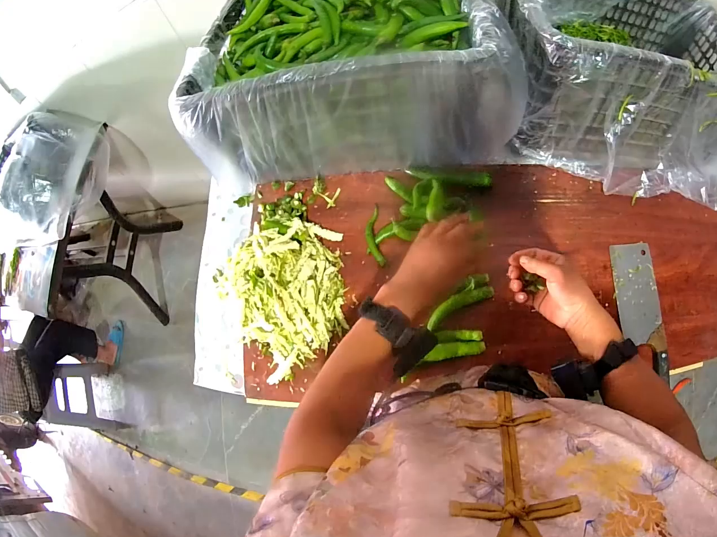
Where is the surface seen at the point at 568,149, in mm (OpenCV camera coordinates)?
(362, -217, 507)

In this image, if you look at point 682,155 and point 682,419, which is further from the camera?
point 682,155

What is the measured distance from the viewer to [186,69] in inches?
16.73

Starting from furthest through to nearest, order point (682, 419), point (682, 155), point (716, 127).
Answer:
point (682, 155)
point (716, 127)
point (682, 419)

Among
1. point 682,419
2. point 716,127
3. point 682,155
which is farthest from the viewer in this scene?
point 682,155

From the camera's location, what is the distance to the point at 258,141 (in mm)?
484

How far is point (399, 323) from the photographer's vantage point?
1.338ft

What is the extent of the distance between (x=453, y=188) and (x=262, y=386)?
1.505ft

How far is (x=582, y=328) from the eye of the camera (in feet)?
1.070

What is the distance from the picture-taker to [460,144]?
1.598 ft

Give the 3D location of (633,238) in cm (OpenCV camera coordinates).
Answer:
(47.6, -5.4, 46.9)

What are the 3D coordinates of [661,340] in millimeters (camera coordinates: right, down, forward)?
(488, 127, 402)

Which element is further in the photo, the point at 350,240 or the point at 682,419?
the point at 350,240

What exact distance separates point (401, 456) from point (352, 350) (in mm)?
148

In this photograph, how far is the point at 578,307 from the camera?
0.327 m

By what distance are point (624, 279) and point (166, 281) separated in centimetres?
167.7

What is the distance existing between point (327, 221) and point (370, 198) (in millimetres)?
83

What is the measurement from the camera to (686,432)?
21.5 centimetres

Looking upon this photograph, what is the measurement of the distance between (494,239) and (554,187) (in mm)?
151

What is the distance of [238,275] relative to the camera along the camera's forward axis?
0.541m

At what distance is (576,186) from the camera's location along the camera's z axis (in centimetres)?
51.1

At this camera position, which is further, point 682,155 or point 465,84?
point 682,155

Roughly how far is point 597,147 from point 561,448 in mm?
551
